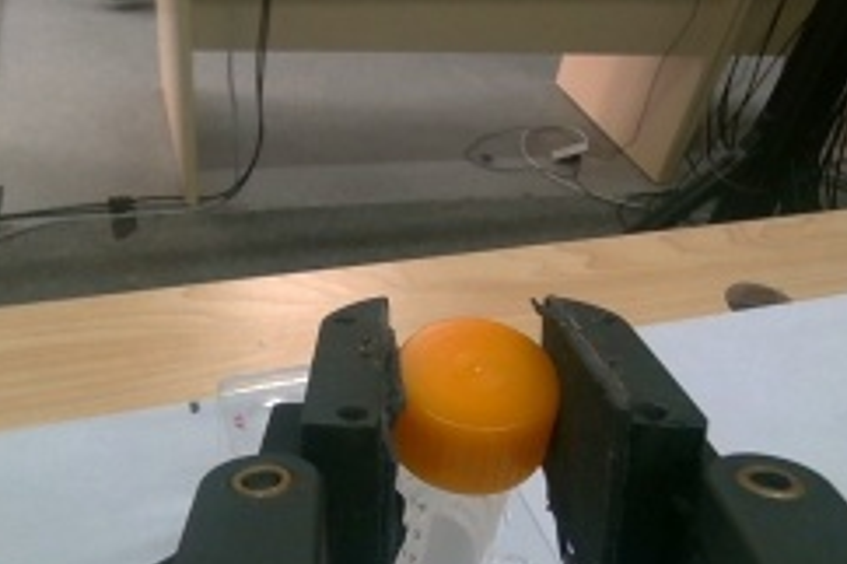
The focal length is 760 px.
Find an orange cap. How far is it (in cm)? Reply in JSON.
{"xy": [474, 429], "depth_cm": 9.3}
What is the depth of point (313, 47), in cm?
141.1
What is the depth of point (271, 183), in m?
1.71
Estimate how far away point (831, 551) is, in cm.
6.2
